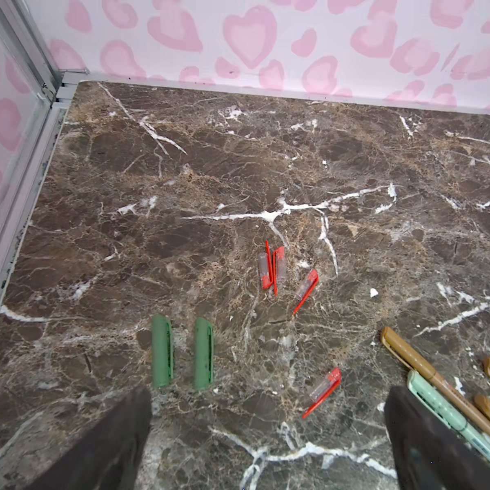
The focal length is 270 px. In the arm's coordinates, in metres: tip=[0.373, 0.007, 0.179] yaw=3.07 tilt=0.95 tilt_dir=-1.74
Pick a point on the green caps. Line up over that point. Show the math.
Green caps: at (162, 358)
Spot straight below the gripper: (242, 397)
Error right in the image ~ -0.073 m
Error up in the image ~ 0.029 m
Image right, in the arm's axes = (cos(yaw), sin(yaw)) = (cos(3.07), sin(3.07)) = (-0.997, 0.072)
Image up, in the arm's axes = (-sin(yaw), cos(yaw)) = (-0.072, -0.997)
Move = error right * image right + error up * image up = -0.073 * (-0.997, 0.072) + 0.029 * (-0.072, -0.997) = (0.071, -0.034) m
Goal = tip + move = (0.373, 0.007) + (0.071, -0.034) = (0.444, -0.027) m
Length of the move = sqrt(0.071**2 + (-0.034)**2) = 0.079 m
Lined up before the move (within 0.02 m)? 0.079 >= 0.02, so no
